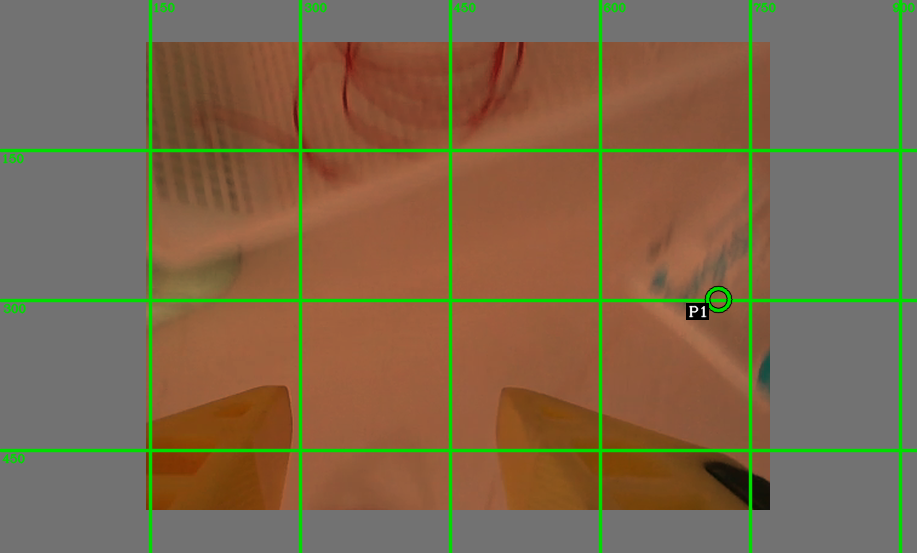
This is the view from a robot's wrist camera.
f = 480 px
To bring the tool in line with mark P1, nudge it right.
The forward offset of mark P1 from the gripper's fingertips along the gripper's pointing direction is 0.149 meters.
